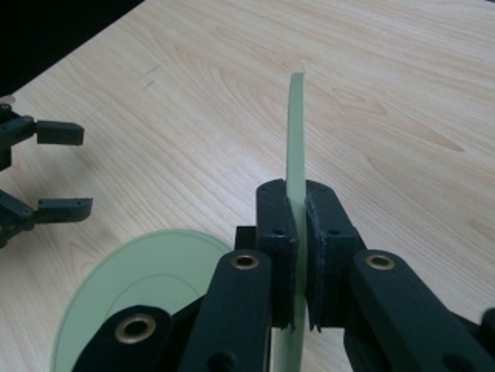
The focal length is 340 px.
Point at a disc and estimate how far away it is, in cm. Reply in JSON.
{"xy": [155, 273], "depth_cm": 26.0}
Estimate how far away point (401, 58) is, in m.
0.339
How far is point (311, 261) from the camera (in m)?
0.084
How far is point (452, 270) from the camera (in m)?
0.229
